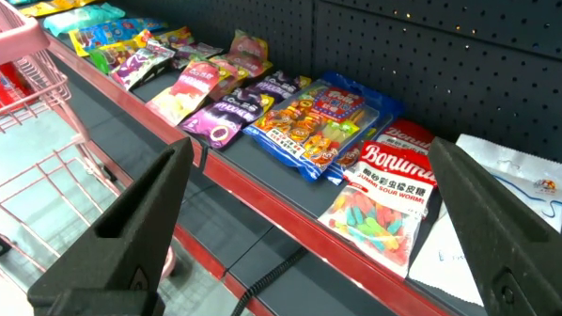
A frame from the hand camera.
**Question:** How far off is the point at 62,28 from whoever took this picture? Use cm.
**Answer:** about 87.1 cm

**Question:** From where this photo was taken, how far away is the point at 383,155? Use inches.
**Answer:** about 16.9 in

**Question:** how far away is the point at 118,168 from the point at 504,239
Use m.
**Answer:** about 1.127 m

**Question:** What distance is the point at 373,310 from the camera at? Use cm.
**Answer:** about 70.5 cm

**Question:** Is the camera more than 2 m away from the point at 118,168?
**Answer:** no

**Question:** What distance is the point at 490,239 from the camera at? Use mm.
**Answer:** about 86 mm

